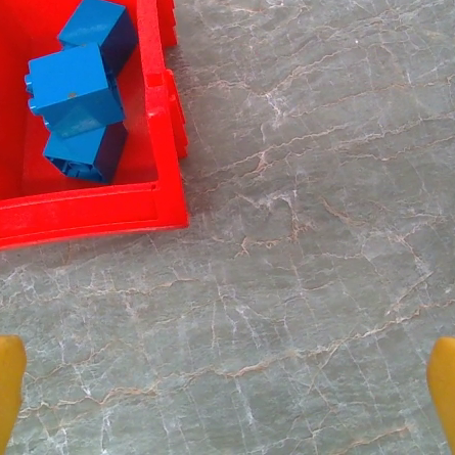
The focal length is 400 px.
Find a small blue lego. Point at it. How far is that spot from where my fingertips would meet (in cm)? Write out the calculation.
Where the fingertips would meet: pixel (228, 356), depth ≈ 9.3 cm
Small blue lego: pixel (76, 97), depth ≈ 20.2 cm
Forward = object depth - fingertip depth = 20.2 - 9.3 = 10.9 cm
Right of the fingertips ≈ -7.7 cm
Down from the fingertips ≈ -9.0 cm
Distance = √(forward² + right² + down²) = √(10.9² + (-7.7)² + (-9.0)²) = 16.1 cm
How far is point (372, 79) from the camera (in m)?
0.27
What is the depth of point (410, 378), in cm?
20.9
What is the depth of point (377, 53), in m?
0.27
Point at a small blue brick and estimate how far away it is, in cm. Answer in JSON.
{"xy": [98, 20], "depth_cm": 25.7}
